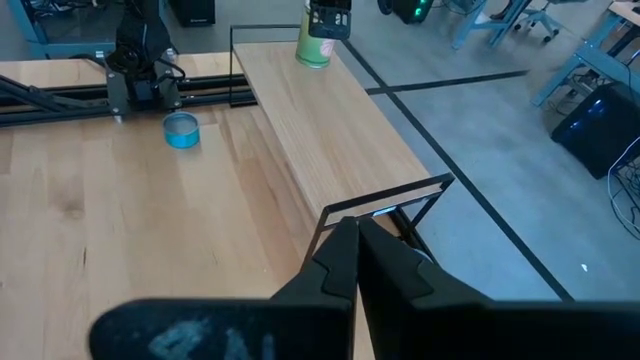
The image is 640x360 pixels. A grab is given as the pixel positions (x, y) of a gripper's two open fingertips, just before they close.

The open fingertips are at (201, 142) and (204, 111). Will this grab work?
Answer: No

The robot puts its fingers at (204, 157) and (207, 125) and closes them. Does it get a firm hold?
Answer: No

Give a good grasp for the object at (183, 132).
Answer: [[158, 135], [204, 132]]

